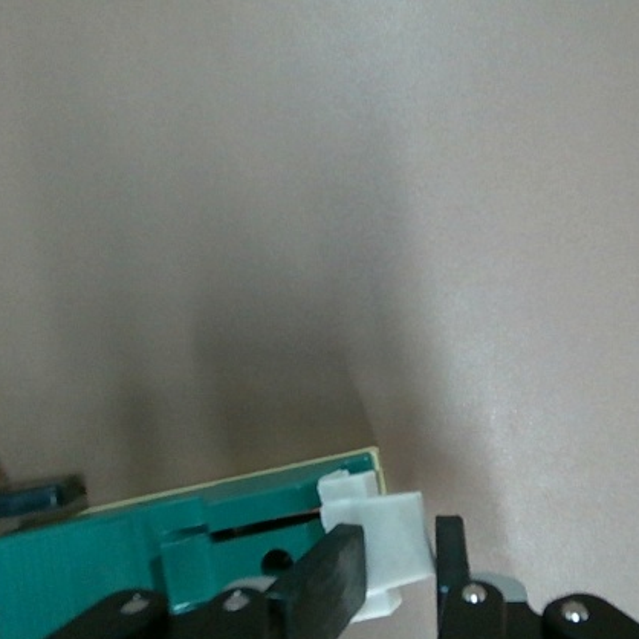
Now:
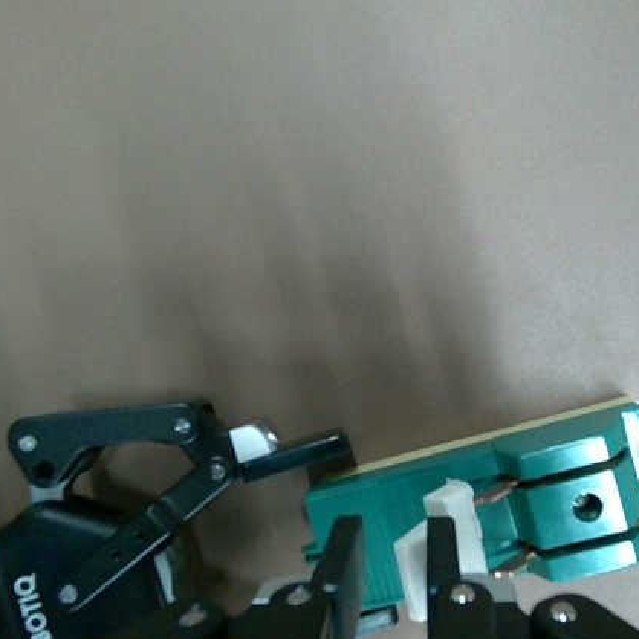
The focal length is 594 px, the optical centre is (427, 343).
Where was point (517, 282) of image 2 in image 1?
[270, 321]
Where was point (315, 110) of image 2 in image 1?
[73, 126]
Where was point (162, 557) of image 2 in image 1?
out of view
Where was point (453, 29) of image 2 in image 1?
[227, 61]
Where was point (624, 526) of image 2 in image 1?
hidden
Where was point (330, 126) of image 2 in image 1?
[88, 143]
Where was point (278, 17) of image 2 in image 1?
[43, 26]
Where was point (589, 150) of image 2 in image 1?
[354, 193]
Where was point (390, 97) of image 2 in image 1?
[155, 120]
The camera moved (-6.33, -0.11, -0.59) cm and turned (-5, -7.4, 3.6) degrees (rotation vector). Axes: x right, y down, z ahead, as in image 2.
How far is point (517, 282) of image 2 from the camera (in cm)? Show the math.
In image 1: (270, 321)
Lens distortion: small
With the camera's turn undone = (270, 321) rotated by (5, 7.4, -3.6) degrees = (346, 277)
Parallax in x = 346 - 517 = -171 px
Pixels from centre = 346 - 427 = -81 px
Depth = (focal length × move right - pixels from centre × move ahead) / parallax = (594 × (-6.33) - (-81) × (-0.59)) / (-171) = (-3760.02 - 47.79) / (-171) = -3807.81 / (-171) = 22.3 cm
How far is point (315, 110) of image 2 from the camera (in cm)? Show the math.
In image 1: (73, 126)
Lens distortion: small
With the camera's turn undone = (73, 126) rotated by (5, 7.4, -3.6) degrees = (147, 102)
Parallax in x = 147 - 315 = -168 px
Pixels from centre = 147 - 427 = -280 px
Depth = (focal length × move right - pixels from centre × move ahead) / parallax = (594 × (-6.33) - (-280) × (-0.59)) / (-168) = (-3760.02 - 165.2) / (-168) = -3925.22 / (-168) = 23.4 cm
